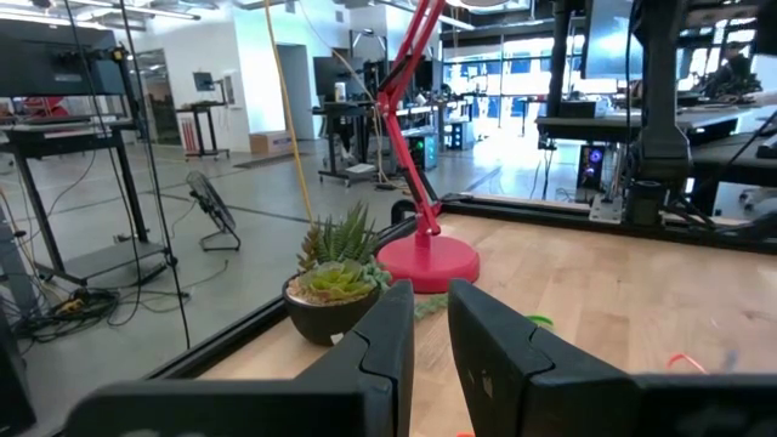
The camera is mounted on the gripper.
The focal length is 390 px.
**Question:** Is the small potted plant located at column 338, row 284 at a distance of less than 10 cm from the tips of the gripper fingers? Return a boolean.
**Answer:** False

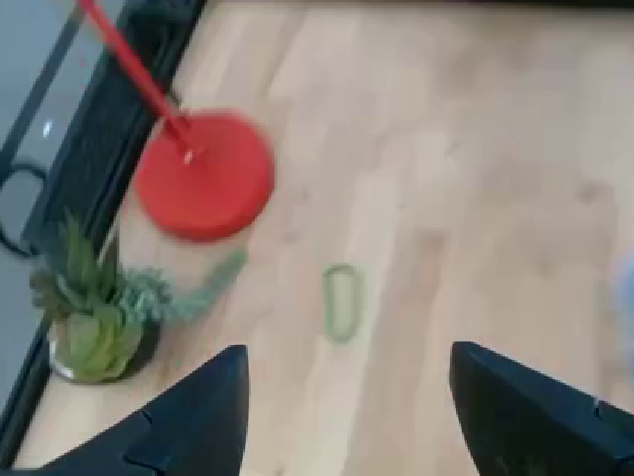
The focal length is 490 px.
**Question:** Is the small potted plant located at column 107, row 304 at a distance of less than 15 cm from the tips of the gripper fingers? Return a boolean.
**Answer:** False

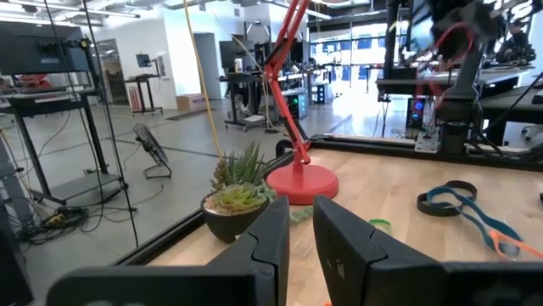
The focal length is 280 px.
**Question:** Is the small potted plant located at column 240, row 198 at a distance of less than 10 cm from the tips of the gripper fingers? Return a boolean.
**Answer:** False

